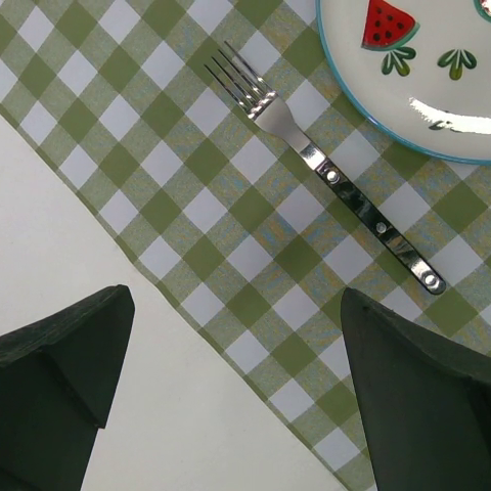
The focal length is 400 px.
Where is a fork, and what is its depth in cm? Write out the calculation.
Location: (246, 86)
Edge pixels: (215, 56), (442, 291)
Size in the image = √((442 - 215)² + (291 - 56)²) = 327 px
True size ≈ 22.1 cm
Distance = focal length · true size / size in the image = 400 · 22.1 / 327 = 27.0 cm
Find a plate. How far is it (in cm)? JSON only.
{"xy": [463, 79], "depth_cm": 24.2}
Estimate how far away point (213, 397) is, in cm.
30.5
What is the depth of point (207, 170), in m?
0.287
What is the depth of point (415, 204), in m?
0.262
